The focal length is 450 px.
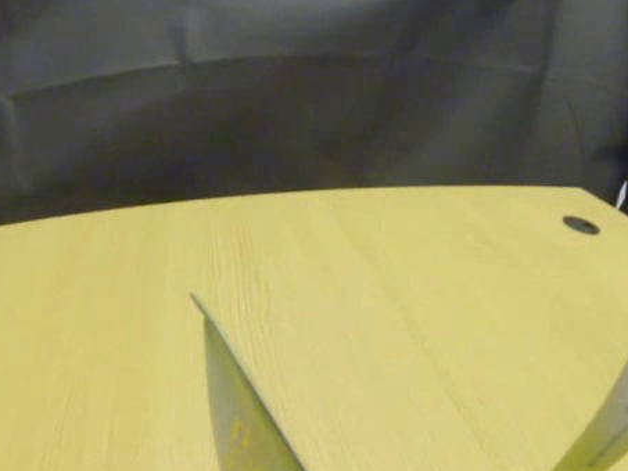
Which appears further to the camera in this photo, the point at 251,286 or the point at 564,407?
the point at 251,286

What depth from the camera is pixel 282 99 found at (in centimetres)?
77.4

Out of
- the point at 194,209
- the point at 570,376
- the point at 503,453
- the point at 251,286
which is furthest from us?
the point at 194,209

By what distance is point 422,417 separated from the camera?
10.10 inches

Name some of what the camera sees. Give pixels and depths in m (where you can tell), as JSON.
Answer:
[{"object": "wooden table", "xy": [74, 344], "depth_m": 0.309}, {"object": "flat greenish tube", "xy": [262, 439]}]

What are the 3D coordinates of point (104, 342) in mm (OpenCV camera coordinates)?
(-165, 92, 312)

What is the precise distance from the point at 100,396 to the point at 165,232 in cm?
26.2

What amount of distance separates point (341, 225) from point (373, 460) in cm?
32.7

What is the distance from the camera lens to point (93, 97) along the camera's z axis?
0.702 metres

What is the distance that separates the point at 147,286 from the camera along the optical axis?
0.387m

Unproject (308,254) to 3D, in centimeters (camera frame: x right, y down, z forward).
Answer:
(-0.6, 2.1, 44.7)

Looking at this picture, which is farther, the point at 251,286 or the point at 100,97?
the point at 100,97

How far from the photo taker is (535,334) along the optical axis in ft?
1.101

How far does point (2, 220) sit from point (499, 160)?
105.1 centimetres

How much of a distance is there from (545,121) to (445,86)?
0.856ft

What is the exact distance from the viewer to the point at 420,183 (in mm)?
890

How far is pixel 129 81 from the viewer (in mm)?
705

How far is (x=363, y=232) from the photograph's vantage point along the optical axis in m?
0.496
